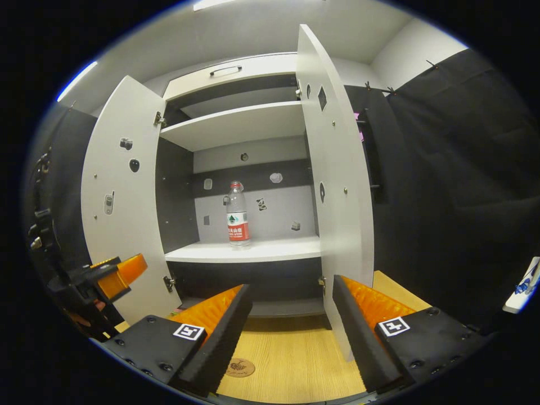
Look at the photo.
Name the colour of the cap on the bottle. The bottle's cap is red.
Which has the larger distance to the camera, the doors at (340,169) or point (250,166)? Point (250,166).
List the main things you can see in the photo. I can see an open cabinet with shelves, a plastic bottle, a wooden surface, black curtains and black and orange gripper fingers.
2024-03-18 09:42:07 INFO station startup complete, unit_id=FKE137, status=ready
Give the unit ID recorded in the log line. The unit ID is FKE137.
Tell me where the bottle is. On a shelf in the cabinet.
depth from camera for point (169,139) Approx. 0.579 m.
